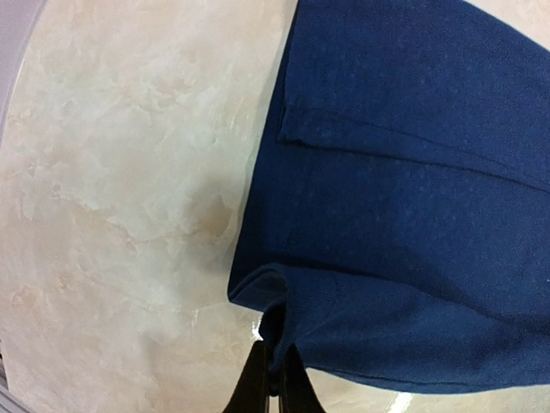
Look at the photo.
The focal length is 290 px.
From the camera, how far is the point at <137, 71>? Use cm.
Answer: about 14.3 centimetres
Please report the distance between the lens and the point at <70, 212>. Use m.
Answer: about 0.149 metres
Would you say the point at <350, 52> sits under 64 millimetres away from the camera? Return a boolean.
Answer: false
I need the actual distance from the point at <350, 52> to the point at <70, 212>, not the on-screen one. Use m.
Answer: about 0.185 metres
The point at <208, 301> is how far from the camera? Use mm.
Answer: about 151 millimetres
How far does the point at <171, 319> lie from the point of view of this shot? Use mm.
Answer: about 153 millimetres
